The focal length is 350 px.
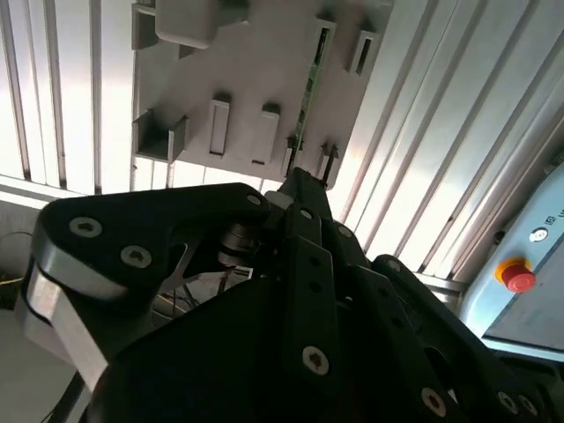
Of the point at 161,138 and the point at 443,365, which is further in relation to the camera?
the point at 161,138

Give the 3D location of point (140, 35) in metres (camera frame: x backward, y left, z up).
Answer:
(-0.274, 0.111, 0.137)

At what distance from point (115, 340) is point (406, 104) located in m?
0.33

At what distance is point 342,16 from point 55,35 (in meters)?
0.26

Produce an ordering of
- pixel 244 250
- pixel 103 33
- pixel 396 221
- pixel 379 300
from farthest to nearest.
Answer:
1. pixel 396 221
2. pixel 103 33
3. pixel 244 250
4. pixel 379 300

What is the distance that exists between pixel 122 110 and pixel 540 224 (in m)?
0.43

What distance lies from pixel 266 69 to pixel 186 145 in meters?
0.11

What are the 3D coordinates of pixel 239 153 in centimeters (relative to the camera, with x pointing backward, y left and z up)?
(-35.5, 4.2, 5.6)

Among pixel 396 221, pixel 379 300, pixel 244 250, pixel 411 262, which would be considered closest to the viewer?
pixel 379 300

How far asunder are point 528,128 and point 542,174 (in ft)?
0.19

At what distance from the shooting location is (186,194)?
10.3 cm

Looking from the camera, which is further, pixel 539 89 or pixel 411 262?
pixel 411 262

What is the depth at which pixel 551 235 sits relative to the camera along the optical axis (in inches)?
13.88

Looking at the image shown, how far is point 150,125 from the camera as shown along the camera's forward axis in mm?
336

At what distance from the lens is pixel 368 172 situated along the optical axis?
370 millimetres

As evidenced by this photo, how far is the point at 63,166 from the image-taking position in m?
0.39

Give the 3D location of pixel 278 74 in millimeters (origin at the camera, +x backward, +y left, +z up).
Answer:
(-315, 2, 122)

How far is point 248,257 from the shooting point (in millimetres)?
114

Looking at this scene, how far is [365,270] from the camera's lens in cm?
10.6

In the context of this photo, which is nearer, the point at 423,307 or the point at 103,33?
the point at 423,307

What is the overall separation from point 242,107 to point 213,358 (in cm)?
29.5

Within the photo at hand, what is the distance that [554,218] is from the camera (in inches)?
13.50

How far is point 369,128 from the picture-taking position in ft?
1.13
